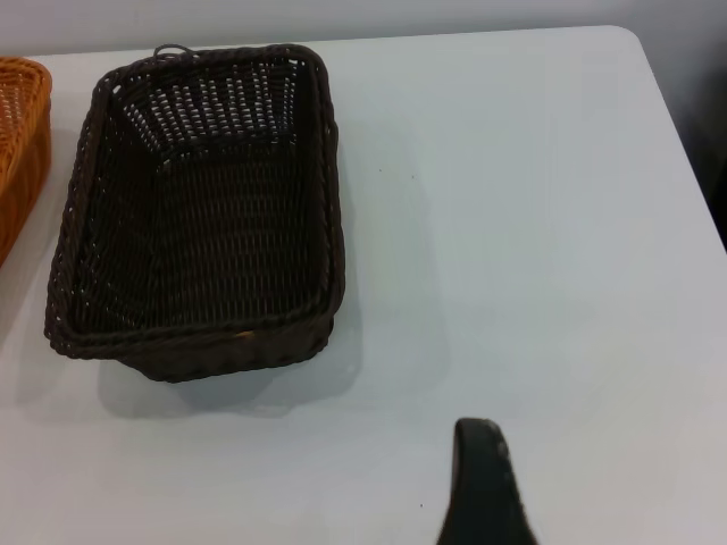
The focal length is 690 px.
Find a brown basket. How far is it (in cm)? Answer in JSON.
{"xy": [198, 267], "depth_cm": 58.4}
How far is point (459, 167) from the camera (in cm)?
62.7
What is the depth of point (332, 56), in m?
0.72
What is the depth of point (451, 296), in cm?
55.3
